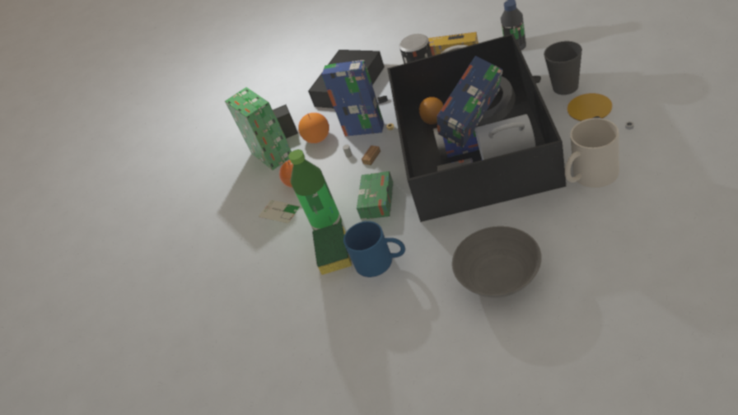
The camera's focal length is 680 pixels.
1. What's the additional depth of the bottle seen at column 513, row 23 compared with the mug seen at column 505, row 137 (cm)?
About 29 cm.
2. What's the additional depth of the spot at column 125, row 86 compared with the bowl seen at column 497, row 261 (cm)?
About 86 cm.
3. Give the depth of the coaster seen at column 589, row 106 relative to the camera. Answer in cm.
About 150 cm.
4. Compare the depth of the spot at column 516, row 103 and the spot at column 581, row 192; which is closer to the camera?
The spot at column 581, row 192.
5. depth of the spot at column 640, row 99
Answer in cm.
About 148 cm.
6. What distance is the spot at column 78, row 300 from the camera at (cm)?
About 151 cm.
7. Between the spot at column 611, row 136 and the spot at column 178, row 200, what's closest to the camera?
The spot at column 611, row 136.
